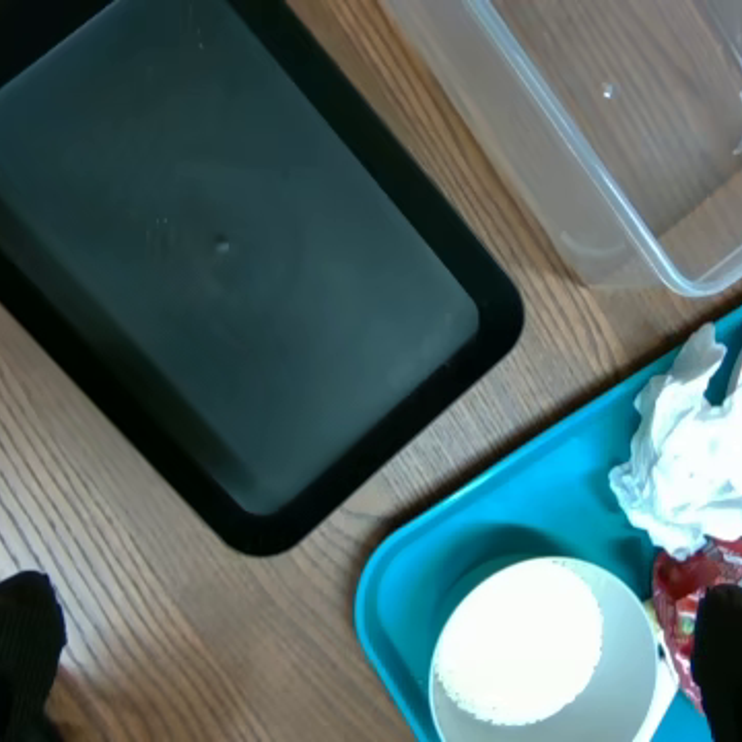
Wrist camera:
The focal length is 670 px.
- After mirroring the image left-to-right, on which side of the gripper, left or right, would the shiny red wrapper sit?
= left
- If this photo were rotated 90 degrees counterclockwise, would the shiny red wrapper end up nearer the bottom or top?
= top
